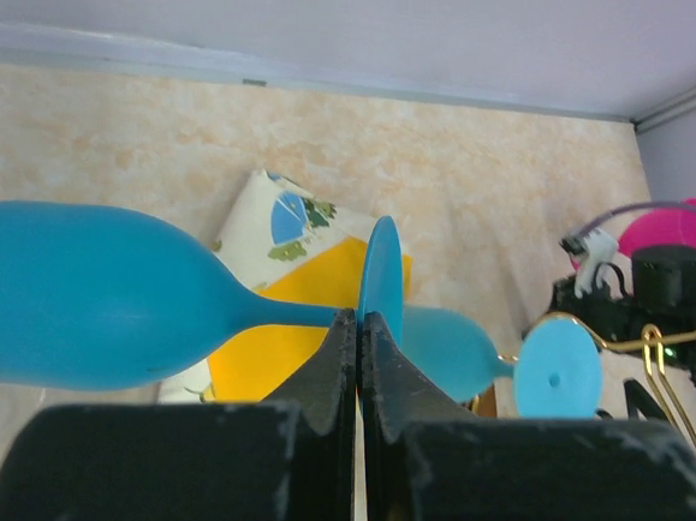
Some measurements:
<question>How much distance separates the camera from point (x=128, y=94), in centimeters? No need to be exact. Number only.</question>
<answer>47</answer>
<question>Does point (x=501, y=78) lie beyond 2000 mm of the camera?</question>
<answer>Nope</answer>
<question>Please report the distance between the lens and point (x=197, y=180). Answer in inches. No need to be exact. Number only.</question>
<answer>19</answer>
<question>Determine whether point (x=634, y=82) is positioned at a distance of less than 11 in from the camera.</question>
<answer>Nope</answer>
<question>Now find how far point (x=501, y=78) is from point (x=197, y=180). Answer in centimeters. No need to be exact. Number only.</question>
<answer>44</answer>
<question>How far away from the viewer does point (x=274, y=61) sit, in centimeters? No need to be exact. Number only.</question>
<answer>54</answer>
